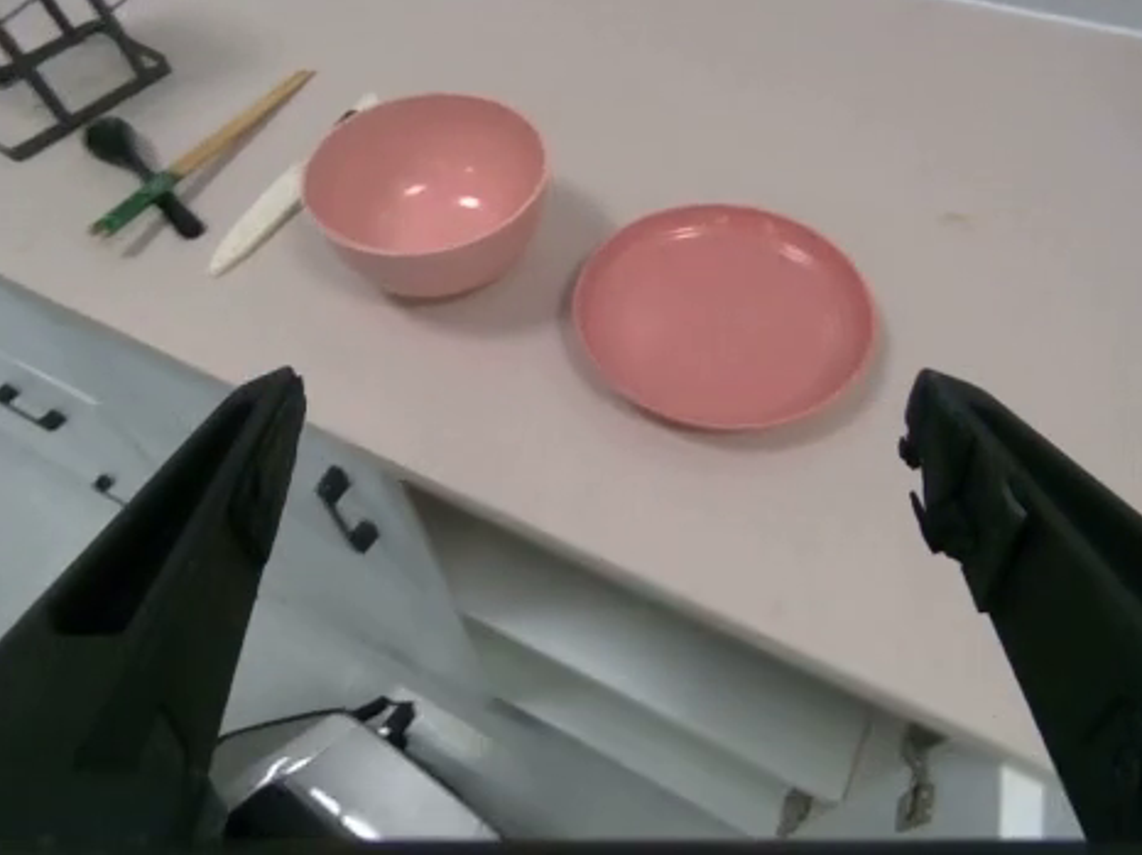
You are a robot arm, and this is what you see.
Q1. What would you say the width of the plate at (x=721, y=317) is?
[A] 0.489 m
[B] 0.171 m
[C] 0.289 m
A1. [B] 0.171 m

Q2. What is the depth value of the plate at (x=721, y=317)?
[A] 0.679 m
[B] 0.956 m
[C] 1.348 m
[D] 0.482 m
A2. [D] 0.482 m

